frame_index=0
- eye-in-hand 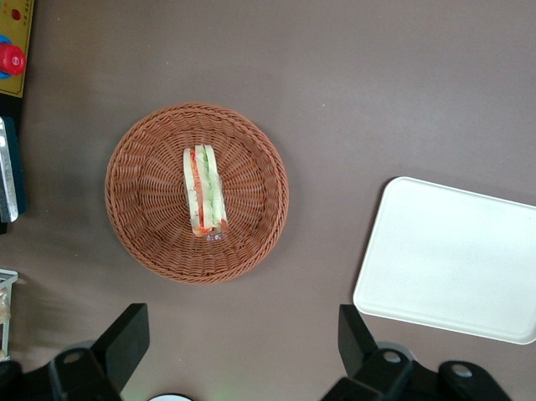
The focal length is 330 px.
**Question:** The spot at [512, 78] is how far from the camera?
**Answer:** Close to 54.2 centimetres.

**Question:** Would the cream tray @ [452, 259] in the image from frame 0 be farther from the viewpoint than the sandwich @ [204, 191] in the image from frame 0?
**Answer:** Yes

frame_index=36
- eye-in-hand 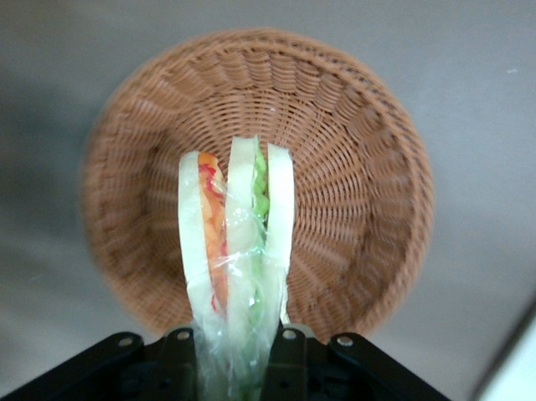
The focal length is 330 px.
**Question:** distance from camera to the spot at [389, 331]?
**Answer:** 35.4 centimetres, roughly.

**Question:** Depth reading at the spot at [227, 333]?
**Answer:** The camera is 11.6 centimetres from the spot at [227, 333].

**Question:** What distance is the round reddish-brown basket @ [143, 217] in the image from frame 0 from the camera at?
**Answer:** I'd estimate 56.3 centimetres.

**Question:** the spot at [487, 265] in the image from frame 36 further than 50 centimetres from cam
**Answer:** No

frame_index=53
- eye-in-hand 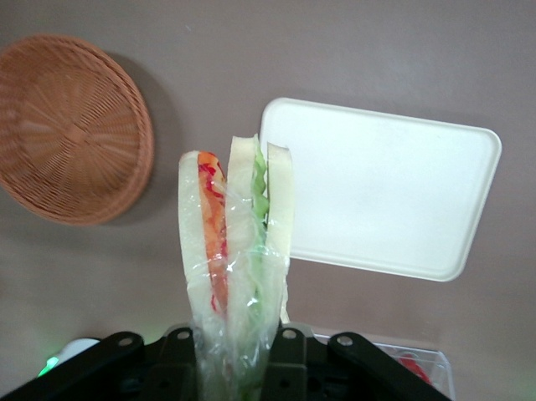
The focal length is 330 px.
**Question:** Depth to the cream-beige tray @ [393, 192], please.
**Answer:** Roughly 54.4 centimetres.

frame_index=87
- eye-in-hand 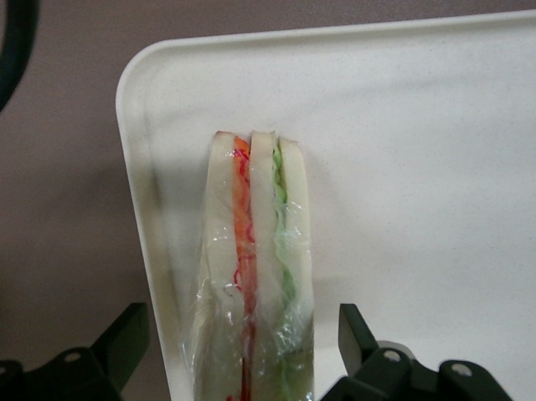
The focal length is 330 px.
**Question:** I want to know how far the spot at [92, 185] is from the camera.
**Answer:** The spot at [92, 185] sits about 19.6 centimetres away.

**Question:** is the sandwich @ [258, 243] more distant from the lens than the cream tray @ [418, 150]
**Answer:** No

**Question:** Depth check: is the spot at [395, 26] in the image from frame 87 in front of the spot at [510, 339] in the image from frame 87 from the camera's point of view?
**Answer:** Yes

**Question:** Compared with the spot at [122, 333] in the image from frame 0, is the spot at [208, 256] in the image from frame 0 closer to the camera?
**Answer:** No

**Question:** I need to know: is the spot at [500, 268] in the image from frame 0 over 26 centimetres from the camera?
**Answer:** Yes

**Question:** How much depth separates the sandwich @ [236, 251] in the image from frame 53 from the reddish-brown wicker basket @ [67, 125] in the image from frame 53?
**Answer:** Just about 40.4 centimetres.

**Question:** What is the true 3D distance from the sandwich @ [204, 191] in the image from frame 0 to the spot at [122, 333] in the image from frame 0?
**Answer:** It's about 36.5 centimetres.

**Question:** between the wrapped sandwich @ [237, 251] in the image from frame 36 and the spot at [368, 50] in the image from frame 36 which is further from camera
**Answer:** I think the spot at [368, 50] in the image from frame 36.

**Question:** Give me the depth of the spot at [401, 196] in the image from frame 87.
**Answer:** The camera is 18.8 centimetres from the spot at [401, 196] in the image from frame 87.

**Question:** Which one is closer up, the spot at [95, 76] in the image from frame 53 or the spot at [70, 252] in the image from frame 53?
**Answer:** The spot at [95, 76] in the image from frame 53 sits closer.

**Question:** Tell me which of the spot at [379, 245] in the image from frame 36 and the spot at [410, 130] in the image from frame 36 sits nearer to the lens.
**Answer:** The spot at [410, 130] in the image from frame 36 is nearer.

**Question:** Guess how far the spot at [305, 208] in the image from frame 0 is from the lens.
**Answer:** 58.0 centimetres from the camera.

